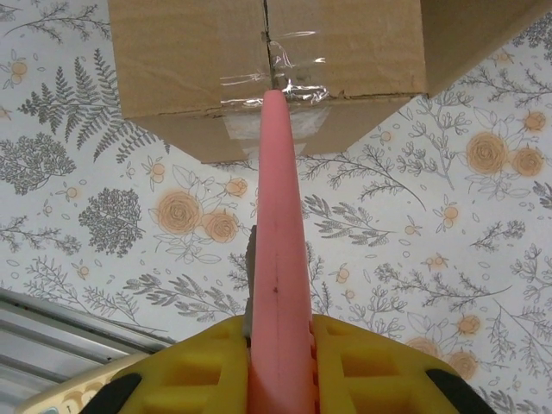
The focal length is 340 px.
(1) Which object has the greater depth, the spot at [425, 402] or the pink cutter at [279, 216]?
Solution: Comparing the pink cutter at [279, 216] and the spot at [425, 402], the more distant object is the pink cutter at [279, 216].
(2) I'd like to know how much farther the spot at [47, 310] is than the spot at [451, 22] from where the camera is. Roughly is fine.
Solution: The front-to-back separation from the spot at [451, 22] back to the spot at [47, 310] is 7 centimetres.
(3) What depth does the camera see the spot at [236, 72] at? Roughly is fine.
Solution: The range from the camera to the spot at [236, 72] is 14 centimetres.
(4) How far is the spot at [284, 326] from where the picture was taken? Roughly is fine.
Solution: As far as I can tell, the spot at [284, 326] is 7 centimetres from the camera.
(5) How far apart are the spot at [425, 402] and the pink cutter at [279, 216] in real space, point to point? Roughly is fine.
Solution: Between the spot at [425, 402] and the pink cutter at [279, 216], the distance is 5 centimetres.
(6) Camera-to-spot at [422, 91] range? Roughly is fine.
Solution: The distance from the camera to the spot at [422, 91] comes out to 15 centimetres.
